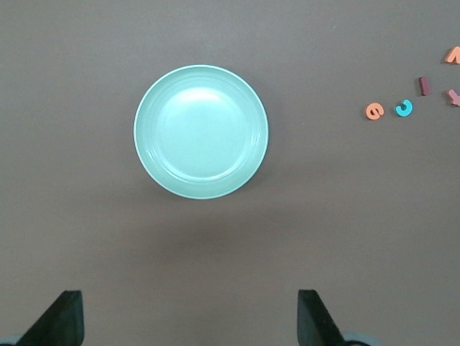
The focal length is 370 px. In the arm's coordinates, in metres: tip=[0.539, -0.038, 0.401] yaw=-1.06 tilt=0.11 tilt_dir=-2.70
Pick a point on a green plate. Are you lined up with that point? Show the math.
Green plate: pixel (202, 120)
Going straight down, the gripper lands at: (209, 150)
Error right in the image ≈ -0.009 m
Error up in the image ≈ 0.045 m
Image right, in the arm's axes = (cos(yaw), sin(yaw)) = (cos(-1.06), sin(-1.06)) = (0.489, -0.872)
Image up, in the arm's axes = (-sin(yaw), cos(yaw)) = (0.872, 0.489)
Move = error right · image right + error up · image up = -0.009 · (0.489, -0.872) + 0.045 · (0.872, 0.489) = (0.035, 0.030) m
Target = tip + move = (0.539, -0.038) + (0.035, 0.030) = (0.574, -0.008) m
Length of the move = √(0.035² + 0.030²) = 0.046 m
Lined up (within 0.02 m)? 0.046 ≥ 0.02, so no
